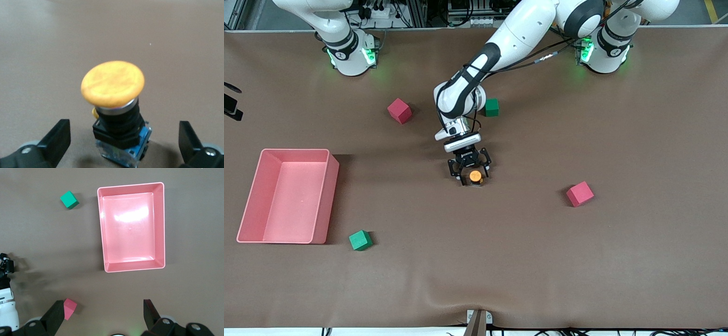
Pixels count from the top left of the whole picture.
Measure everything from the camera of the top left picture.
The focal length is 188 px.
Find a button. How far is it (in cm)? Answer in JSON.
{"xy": [112, 83], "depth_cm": 10.4}
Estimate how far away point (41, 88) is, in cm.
22.7
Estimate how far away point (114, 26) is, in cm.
36.5
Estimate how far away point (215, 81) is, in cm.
21.6
